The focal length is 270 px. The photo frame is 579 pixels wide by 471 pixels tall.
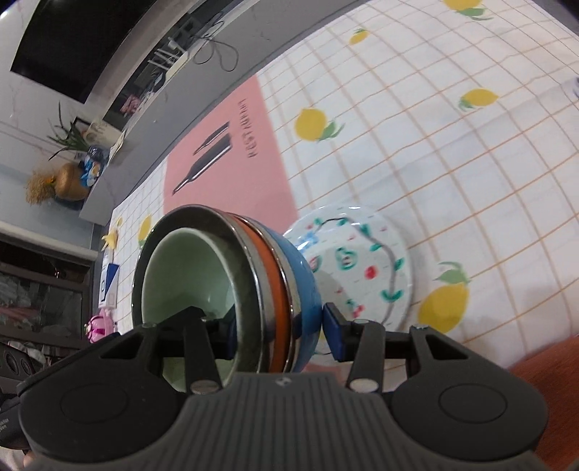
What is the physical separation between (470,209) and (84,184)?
241.3 cm

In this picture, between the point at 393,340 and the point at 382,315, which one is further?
the point at 382,315

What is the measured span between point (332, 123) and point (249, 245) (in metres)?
0.263

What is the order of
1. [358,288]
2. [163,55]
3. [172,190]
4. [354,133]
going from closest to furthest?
[358,288] → [354,133] → [172,190] → [163,55]

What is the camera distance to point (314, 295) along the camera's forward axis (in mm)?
130

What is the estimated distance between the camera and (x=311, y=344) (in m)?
0.128

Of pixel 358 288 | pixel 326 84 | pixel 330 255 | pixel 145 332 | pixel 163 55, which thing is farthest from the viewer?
pixel 163 55

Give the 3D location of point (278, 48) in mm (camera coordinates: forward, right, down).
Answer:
(1182, -37, -1050)

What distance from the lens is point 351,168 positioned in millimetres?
284

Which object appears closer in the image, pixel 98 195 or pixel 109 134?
pixel 109 134

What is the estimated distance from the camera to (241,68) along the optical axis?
4.102 ft

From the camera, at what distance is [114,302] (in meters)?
0.586

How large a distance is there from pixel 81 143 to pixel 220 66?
3.853 feet

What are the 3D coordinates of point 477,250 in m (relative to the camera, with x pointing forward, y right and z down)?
(0.187, 0.162, 0.006)

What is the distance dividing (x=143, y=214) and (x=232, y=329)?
1.966ft

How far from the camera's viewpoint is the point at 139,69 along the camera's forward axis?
1.274m

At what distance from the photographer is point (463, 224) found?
0.200 meters

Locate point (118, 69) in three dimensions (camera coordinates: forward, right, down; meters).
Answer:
(1.205, -1.051, -1.107)

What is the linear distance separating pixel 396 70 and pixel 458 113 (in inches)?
4.36

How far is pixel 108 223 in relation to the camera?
2.133 meters

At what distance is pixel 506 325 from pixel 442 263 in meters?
0.081

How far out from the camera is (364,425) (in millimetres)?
43

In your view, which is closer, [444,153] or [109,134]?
[444,153]
